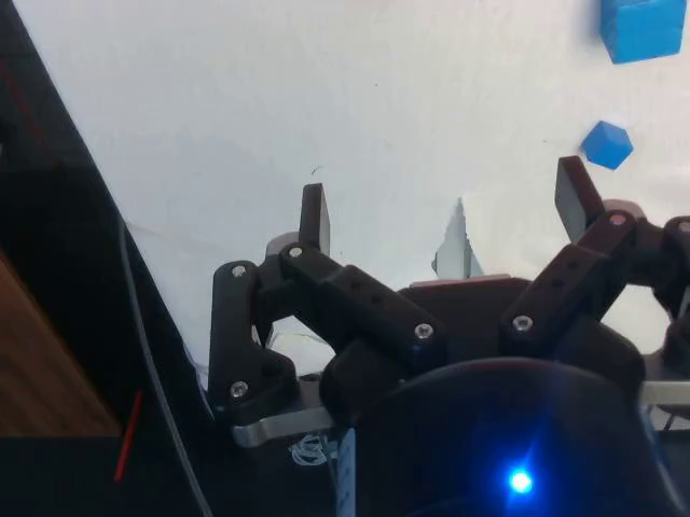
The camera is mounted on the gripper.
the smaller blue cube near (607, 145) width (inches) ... 1.6
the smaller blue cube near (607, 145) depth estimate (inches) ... 23.5
